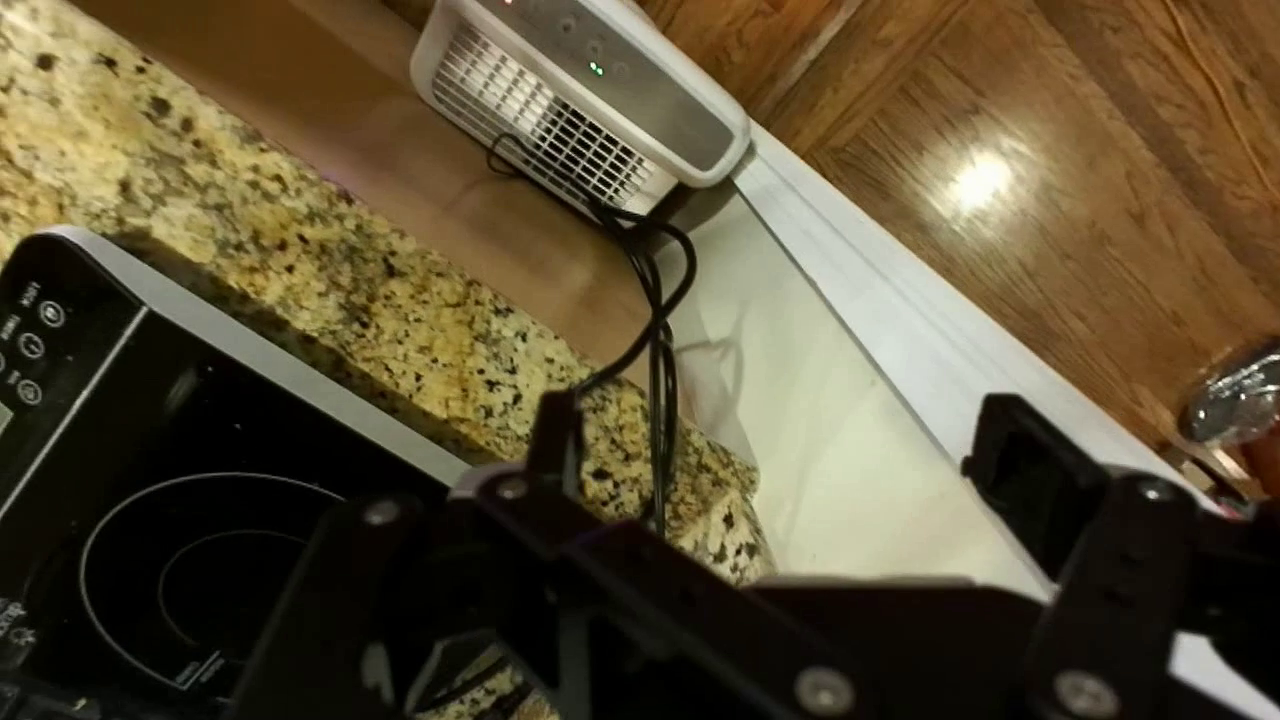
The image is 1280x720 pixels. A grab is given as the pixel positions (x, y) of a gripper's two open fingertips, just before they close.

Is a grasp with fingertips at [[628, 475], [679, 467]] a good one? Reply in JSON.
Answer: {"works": true}

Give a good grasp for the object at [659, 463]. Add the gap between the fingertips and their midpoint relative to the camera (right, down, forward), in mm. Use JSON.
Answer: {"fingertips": [[642, 440], [675, 505]], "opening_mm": 61, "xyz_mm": [10, 77, 504]}

